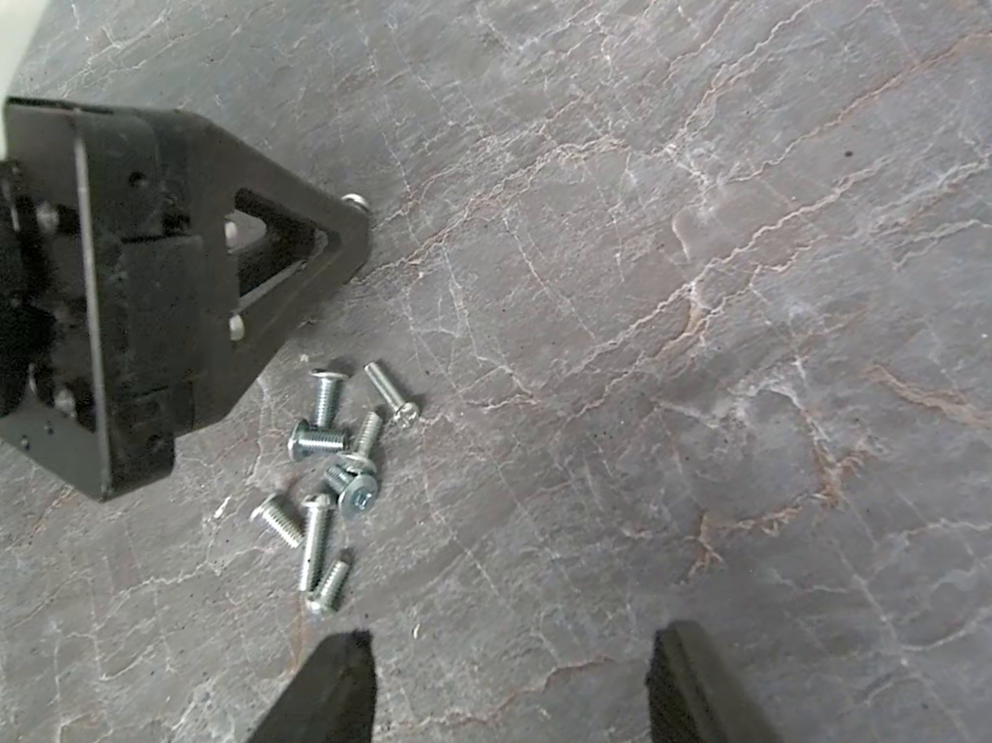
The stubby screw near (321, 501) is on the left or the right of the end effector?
Left.
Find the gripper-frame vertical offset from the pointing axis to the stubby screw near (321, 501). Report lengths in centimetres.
Down 4 centimetres.
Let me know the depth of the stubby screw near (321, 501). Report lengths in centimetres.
18 centimetres.
